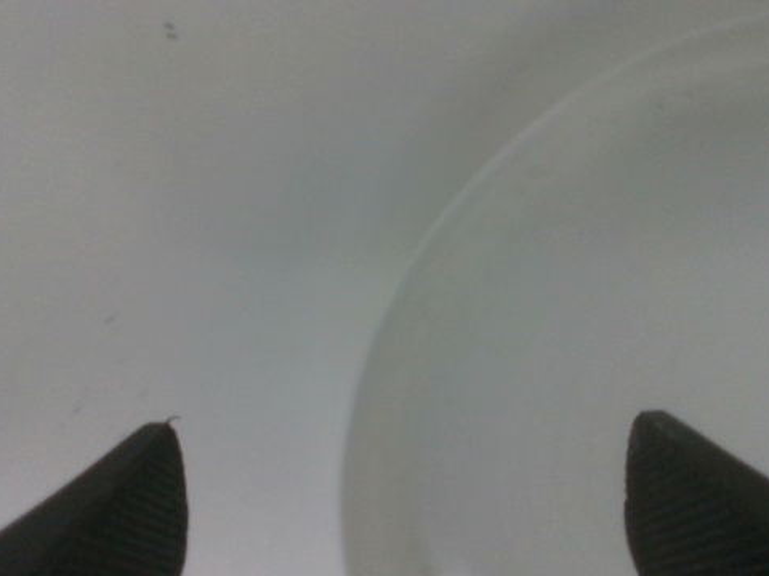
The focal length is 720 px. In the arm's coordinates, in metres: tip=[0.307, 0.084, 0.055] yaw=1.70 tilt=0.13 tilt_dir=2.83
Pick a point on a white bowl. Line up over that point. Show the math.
White bowl: at (668, 240)
Where the gripper would land: (393, 379)
Gap right in the image ≈ 0.060 m
Gap up in the image ≈ 0.027 m
Image right, in the arm's axes = (cos(yaw), sin(yaw)) = (cos(1.70), sin(1.70)) = (-0.129, 0.992)
Image up, in the arm's axes = (-sin(yaw), cos(yaw)) = (-0.992, -0.129)
Move = gap right · image right + gap up · image up = 0.060 · (-0.129, 0.992) + 0.027 · (-0.992, -0.129) = (-0.035, 0.056) m
Target = tip + move = (0.307, 0.084) + (-0.035, 0.056) = (0.272, 0.140) m
Length of the move = √((-0.035)² + 0.056²) = 0.066 m
Lined up before moving (within 0.02 m)? 0.066 ≥ 0.02, so no
